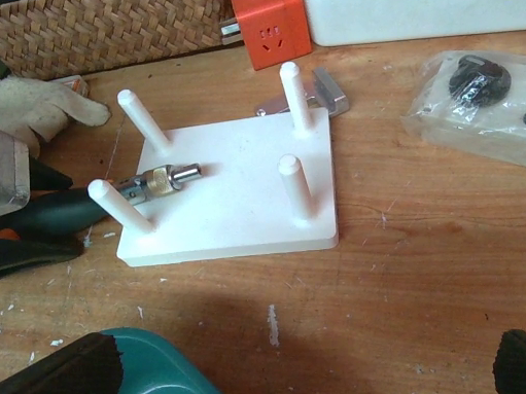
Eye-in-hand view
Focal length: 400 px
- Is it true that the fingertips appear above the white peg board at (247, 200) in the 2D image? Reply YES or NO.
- NO.
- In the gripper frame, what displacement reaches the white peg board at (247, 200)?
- It's 4.5 centimetres to the left, 5.0 centimetres down and 19.2 centimetres forward.
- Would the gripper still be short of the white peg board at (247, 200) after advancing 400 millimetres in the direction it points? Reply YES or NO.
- NO
